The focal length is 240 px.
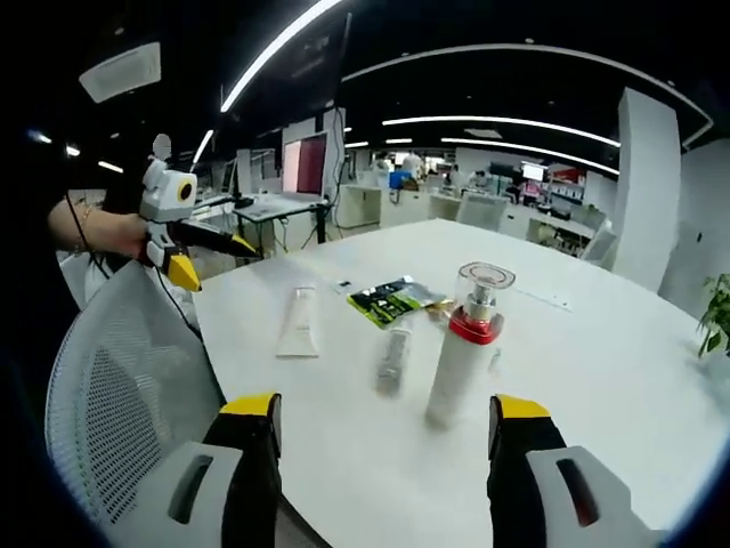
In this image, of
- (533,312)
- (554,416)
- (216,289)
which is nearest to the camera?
(554,416)

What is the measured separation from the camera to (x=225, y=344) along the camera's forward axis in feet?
1.024

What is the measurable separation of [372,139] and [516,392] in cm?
611.1

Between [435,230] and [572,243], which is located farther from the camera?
[572,243]

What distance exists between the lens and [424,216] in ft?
9.239

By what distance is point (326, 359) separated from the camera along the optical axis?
12.14 inches

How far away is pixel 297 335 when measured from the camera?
1.080ft

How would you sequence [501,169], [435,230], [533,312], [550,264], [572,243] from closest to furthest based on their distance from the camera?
[533,312], [550,264], [435,230], [572,243], [501,169]

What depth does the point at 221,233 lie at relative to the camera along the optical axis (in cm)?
28.9

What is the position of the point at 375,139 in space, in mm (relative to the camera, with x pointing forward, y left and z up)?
(5136, 105, 3522)

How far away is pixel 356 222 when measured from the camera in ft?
13.366

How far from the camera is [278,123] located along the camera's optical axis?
0.719 m

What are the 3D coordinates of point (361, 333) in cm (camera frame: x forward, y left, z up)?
(36.2, 2.9, -7.8)

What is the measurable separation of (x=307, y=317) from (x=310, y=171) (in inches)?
24.31

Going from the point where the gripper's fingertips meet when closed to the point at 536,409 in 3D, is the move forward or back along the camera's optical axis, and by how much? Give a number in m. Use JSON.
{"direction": "back", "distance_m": 0.054}

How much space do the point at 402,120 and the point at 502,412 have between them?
591.2 centimetres

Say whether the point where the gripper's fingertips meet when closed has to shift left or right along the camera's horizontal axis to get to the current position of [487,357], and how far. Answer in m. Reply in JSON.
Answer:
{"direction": "right", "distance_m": 0.074}

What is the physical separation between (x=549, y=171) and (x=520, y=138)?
103.8 centimetres

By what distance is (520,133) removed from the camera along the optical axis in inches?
162.27

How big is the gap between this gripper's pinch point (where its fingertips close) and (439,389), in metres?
0.096

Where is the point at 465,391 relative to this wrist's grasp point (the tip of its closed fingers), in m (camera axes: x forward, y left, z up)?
(0.055, -0.062, -0.037)

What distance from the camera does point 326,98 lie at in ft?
1.684

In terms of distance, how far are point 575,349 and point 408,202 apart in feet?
9.310

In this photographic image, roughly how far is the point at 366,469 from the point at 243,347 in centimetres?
25.1

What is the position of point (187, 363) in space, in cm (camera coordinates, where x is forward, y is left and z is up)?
(23.8, 26.6, -11.1)

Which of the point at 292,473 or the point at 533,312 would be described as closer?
the point at 292,473

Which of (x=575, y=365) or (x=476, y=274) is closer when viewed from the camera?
(x=476, y=274)
